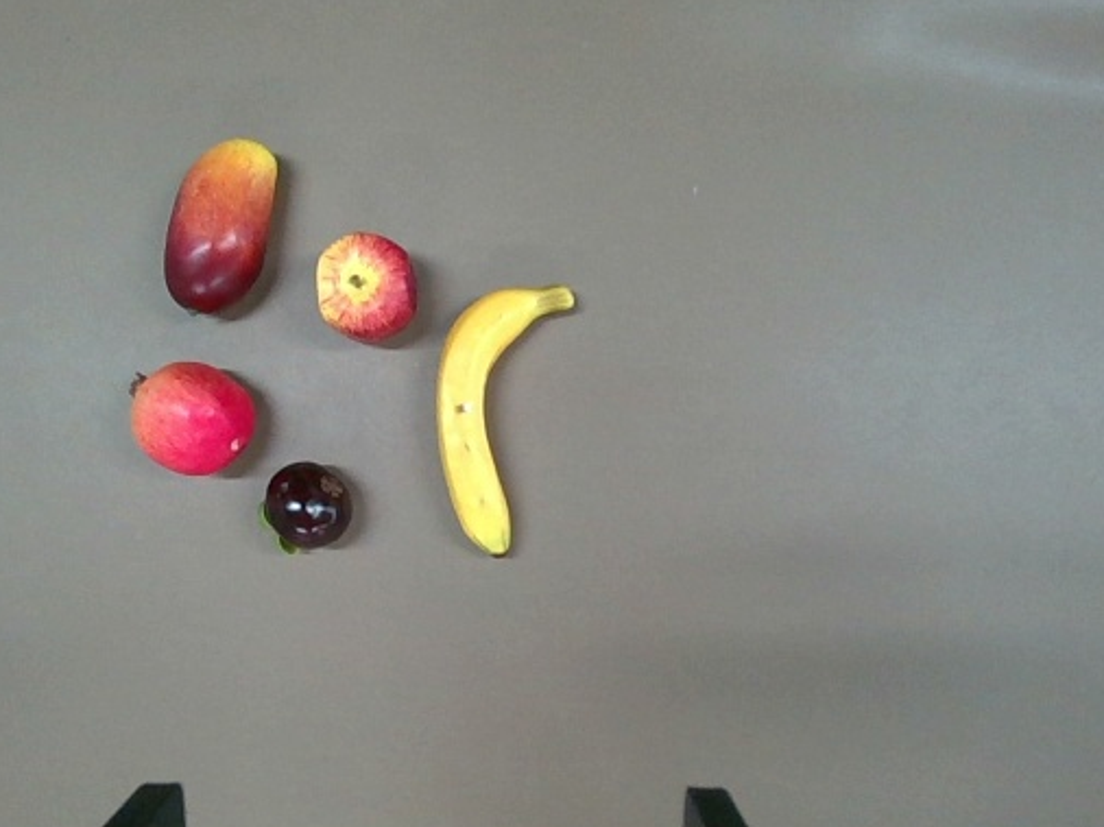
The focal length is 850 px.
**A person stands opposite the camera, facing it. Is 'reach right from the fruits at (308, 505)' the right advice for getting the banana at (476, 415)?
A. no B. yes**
A

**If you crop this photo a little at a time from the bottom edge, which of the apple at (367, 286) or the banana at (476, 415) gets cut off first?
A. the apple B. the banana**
B

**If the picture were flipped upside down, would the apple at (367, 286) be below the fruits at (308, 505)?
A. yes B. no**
A

